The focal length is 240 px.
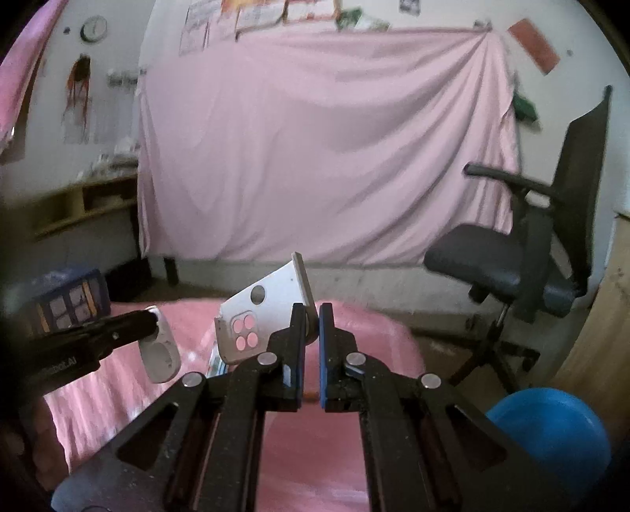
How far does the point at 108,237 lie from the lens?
1037 millimetres

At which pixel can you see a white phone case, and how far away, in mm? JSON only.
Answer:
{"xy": [260, 315], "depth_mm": 130}

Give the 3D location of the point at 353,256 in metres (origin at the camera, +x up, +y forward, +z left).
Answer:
(-0.025, 1.018, -0.183)

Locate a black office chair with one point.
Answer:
(532, 244)

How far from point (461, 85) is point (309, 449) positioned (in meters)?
1.168

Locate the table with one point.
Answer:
(347,327)

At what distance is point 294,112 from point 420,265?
0.859 metres

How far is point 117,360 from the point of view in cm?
17.0

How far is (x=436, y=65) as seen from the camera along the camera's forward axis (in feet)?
2.206

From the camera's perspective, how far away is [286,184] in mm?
978

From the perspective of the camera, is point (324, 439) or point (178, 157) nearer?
point (324, 439)

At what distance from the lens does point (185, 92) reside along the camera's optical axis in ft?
2.950

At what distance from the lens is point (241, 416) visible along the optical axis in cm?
4.9

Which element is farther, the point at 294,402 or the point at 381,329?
the point at 381,329

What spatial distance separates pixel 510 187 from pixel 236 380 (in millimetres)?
455

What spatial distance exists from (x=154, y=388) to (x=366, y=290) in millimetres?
1032

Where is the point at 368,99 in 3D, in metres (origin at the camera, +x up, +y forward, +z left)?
(0.596, 0.799, -0.229)

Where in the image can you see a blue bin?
[551,429]

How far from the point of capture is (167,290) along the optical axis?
125.8 cm

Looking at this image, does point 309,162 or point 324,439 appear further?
point 309,162

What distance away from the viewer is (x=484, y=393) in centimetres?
54.3
